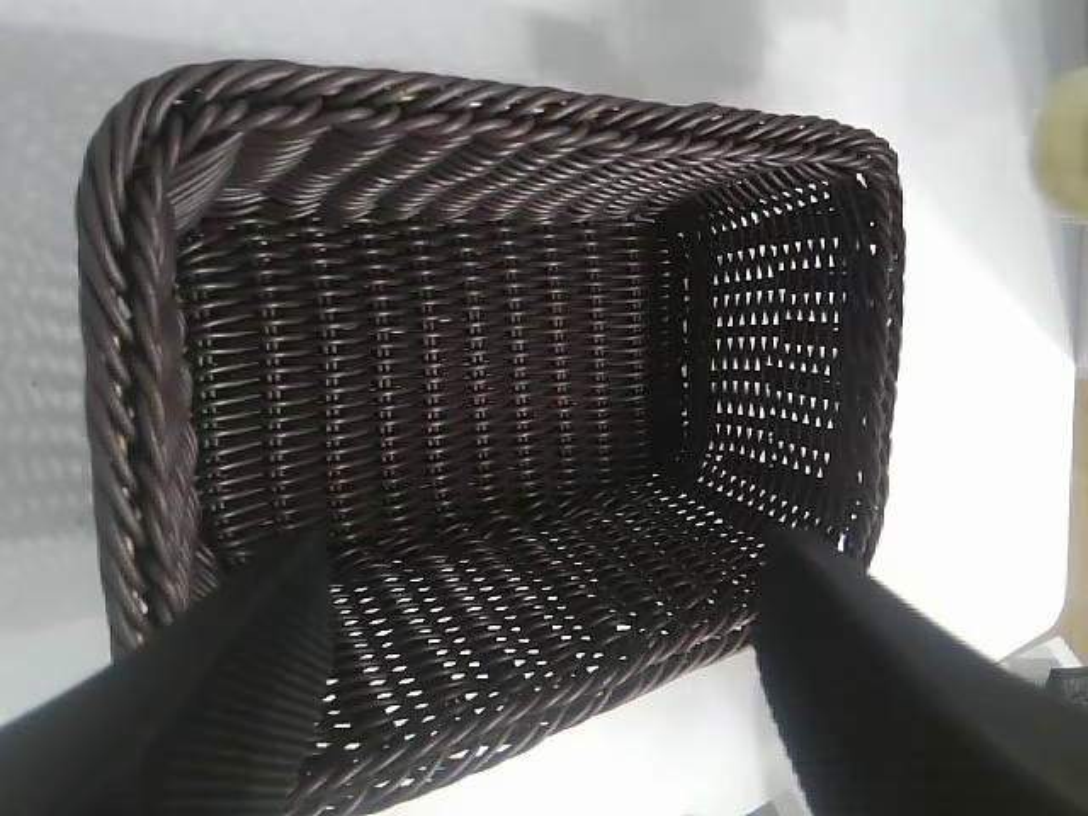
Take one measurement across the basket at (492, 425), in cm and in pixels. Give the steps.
Actual size ≈ 18.2 cm
Opposite edges: (473, 773), (495, 81)
Size in pixels = sqrt((495 - 473)^2 + (773 - 81)^2) = 692 px
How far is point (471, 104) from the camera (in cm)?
21.6
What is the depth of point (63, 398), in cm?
26.7
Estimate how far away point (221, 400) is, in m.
0.28
